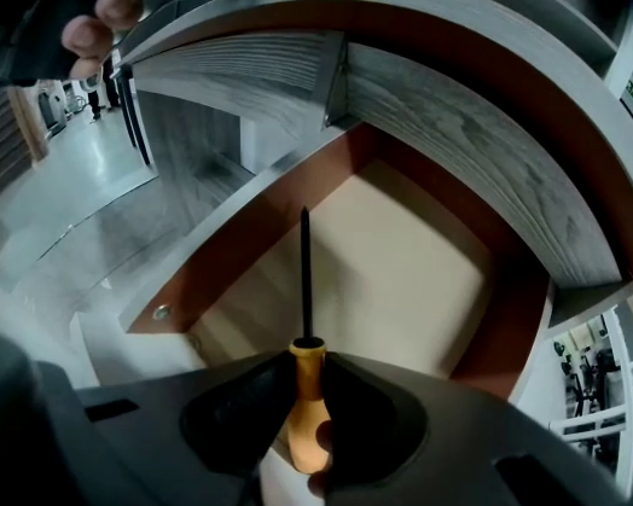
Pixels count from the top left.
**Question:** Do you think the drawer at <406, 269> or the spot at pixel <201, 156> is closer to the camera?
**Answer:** The drawer at <406, 269>

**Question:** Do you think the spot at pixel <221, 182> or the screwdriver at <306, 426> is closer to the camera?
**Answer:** The screwdriver at <306, 426>

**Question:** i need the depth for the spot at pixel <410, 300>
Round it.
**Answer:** Roughly 13 cm

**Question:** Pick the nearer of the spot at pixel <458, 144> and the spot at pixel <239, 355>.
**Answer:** The spot at pixel <458, 144>

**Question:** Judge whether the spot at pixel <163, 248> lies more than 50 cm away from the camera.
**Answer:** Yes

